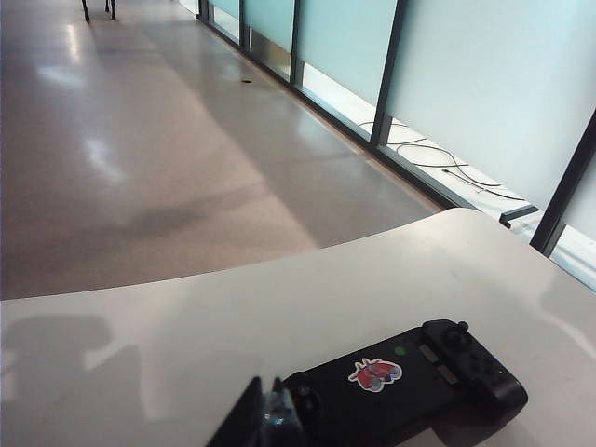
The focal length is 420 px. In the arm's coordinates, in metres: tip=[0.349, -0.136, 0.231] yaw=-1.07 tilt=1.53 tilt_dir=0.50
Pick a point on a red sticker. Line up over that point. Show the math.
Red sticker: pixel (377, 372)
Spot straight below the gripper: below the picture
Gap right in the picture ≈ 0.079 m
Gap up in the picture ≈ 0.197 m
Picture right, in the arm's axes = (cos(yaw), sin(yaw)) = (cos(-1.07), sin(-1.07)) = (0.480, -0.877)
Picture up, in the arm's axes = (-sin(yaw), cos(yaw)) = (0.877, 0.480)
Move = gap right × picture right + gap up × picture up = 0.079 × (0.480, -0.877) + 0.197 × (0.877, 0.480) = (0.211, 0.025) m
Goal = tip + move = (0.349, -0.136) + (0.211, 0.025) = (0.560, -0.111) m
Length of the move = √(0.211² + 0.025²) = 0.212 m
Already lined up (within 0.02 m)? 0.212 ≥ 0.02, so no
